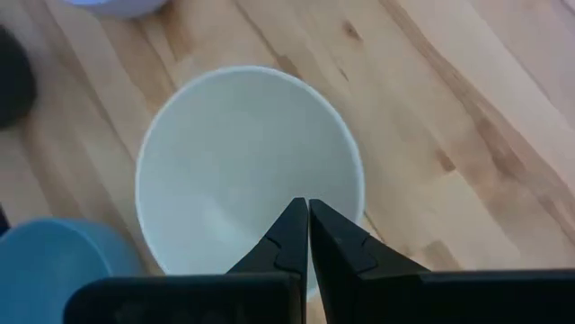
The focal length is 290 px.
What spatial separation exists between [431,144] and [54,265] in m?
0.39

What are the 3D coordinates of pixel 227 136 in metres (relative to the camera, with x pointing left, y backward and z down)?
(0.044, -0.224, -0.019)

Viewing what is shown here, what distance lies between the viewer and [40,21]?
0.35m

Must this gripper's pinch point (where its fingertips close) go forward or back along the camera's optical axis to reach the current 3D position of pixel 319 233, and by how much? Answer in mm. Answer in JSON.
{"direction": "back", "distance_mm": 22}

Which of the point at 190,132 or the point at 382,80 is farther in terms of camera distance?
the point at 382,80

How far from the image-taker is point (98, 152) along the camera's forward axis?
328 mm

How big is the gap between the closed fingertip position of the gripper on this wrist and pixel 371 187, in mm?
168

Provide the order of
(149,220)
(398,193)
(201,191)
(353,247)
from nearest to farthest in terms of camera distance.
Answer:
(353,247) < (149,220) < (201,191) < (398,193)

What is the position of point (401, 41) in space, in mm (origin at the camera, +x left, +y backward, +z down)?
(-103, -261, -107)

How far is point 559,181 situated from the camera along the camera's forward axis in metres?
0.23

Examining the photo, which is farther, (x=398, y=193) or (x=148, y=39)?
(x=148, y=39)

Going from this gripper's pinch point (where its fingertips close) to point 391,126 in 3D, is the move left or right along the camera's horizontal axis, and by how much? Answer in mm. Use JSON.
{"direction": "right", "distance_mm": 84}

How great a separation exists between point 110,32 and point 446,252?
411 mm

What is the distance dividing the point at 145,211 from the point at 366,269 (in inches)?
6.87

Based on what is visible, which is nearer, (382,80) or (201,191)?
(201,191)

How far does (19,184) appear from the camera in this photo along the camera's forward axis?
0.35 meters

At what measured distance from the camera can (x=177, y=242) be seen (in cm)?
20.6

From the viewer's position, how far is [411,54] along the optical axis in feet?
0.85

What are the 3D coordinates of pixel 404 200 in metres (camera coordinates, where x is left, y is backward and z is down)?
(-0.105, -0.257, 0.034)

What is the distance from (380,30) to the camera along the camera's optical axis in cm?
26.6

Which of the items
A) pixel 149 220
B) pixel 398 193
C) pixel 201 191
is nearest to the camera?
pixel 149 220

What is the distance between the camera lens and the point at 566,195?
9.11 inches

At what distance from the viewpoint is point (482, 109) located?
0.25 meters

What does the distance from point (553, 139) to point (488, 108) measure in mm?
54

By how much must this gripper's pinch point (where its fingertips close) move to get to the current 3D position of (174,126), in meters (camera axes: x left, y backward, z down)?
(0.086, -0.091, -0.042)

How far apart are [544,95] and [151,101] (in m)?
0.36

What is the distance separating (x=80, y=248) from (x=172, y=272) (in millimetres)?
178
